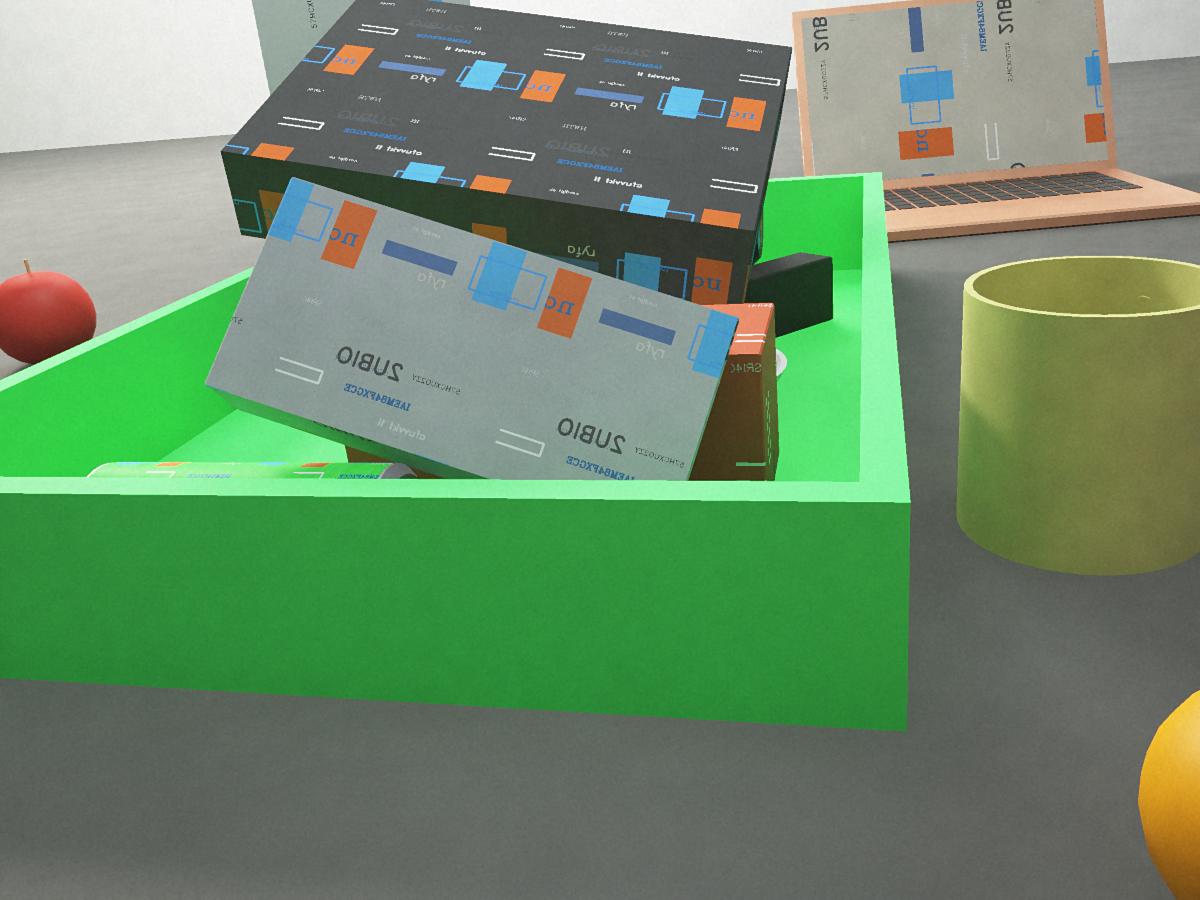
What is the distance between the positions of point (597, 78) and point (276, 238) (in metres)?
0.32

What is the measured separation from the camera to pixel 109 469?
43.0 cm

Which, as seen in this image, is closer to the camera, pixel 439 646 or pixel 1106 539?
pixel 439 646

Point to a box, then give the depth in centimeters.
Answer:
[533,137], 61.0 centimeters

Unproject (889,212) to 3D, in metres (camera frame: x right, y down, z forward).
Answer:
(0.271, -0.222, 1.009)

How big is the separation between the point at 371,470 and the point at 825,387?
292 millimetres

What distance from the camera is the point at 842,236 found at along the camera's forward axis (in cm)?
84.3

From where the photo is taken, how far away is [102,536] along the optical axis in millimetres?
361

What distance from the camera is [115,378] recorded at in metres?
0.56

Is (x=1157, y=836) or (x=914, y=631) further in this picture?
(x=914, y=631)

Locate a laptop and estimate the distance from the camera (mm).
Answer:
(971,115), 1126 mm

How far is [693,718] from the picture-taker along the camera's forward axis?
0.34 meters

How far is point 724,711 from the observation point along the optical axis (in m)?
0.33

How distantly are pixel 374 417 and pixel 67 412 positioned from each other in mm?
223

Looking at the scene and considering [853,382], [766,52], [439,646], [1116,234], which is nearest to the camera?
[439,646]

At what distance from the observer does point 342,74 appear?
65.4cm

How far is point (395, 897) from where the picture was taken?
0.28 m

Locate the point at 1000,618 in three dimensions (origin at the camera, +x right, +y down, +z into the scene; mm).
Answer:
(138, 58, 373)

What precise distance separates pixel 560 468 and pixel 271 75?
629 millimetres
